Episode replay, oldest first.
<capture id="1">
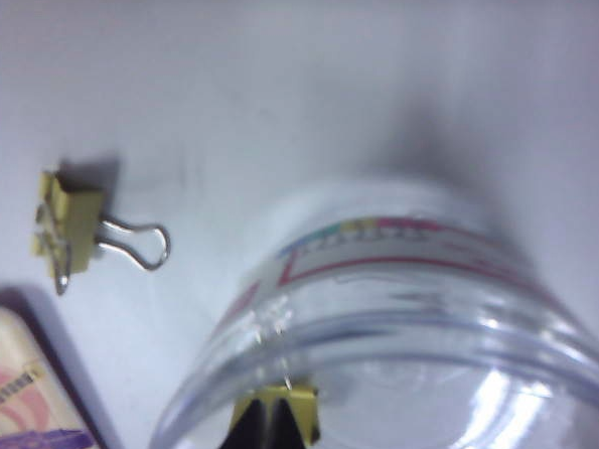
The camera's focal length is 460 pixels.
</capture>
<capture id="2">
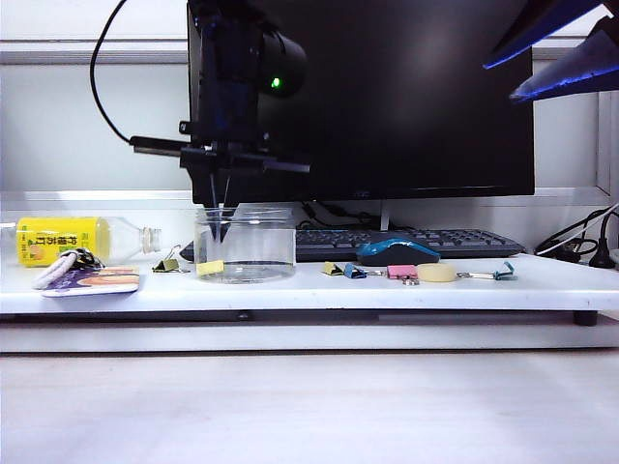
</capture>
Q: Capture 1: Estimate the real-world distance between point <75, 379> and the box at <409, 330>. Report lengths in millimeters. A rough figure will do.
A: That's roughly 109 mm.
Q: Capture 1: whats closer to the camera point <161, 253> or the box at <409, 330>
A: That's the box at <409, 330>.
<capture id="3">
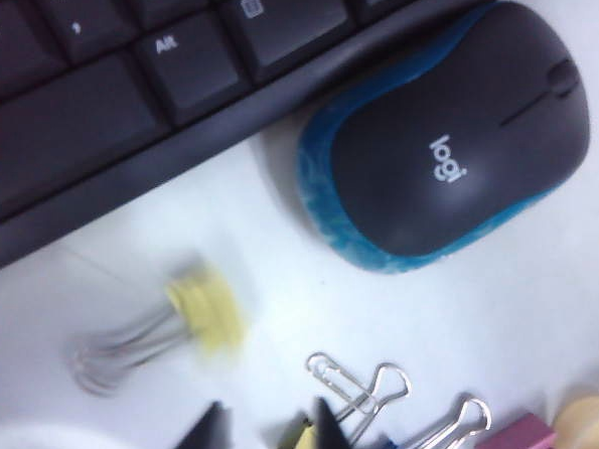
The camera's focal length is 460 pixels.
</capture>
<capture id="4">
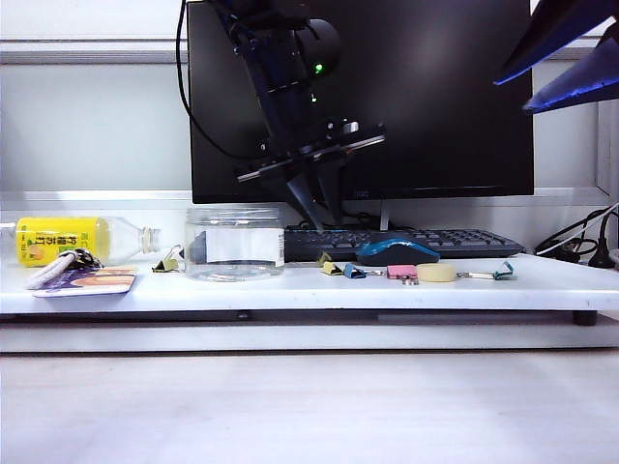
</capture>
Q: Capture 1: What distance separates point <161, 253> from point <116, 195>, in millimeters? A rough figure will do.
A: Roughly 20 mm.
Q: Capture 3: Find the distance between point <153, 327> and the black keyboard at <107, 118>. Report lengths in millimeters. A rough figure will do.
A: Close to 62 mm.
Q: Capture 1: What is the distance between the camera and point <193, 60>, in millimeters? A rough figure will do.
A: I'd estimate 117 mm.
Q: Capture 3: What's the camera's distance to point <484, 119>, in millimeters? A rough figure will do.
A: Estimated at 112 mm.
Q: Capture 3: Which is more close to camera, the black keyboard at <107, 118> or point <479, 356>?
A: The black keyboard at <107, 118> is closest.
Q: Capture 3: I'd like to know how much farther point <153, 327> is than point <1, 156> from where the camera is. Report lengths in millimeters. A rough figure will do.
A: 30 mm, approximately.
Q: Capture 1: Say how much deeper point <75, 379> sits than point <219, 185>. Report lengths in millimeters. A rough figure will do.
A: It's 25 mm farther away.
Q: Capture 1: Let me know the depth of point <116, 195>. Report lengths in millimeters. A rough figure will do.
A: 130 mm from the camera.
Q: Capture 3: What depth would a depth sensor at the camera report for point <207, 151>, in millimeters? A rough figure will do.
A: Roughly 123 mm from the viewpoint.
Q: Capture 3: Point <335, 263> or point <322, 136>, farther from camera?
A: The more distant is point <335, 263>.
